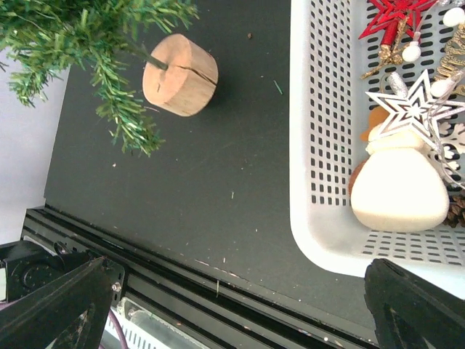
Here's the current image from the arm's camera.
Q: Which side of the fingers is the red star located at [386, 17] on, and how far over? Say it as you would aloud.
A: right six inches
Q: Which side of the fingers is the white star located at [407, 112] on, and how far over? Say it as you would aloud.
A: right six inches
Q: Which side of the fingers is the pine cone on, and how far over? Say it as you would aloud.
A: right seven inches
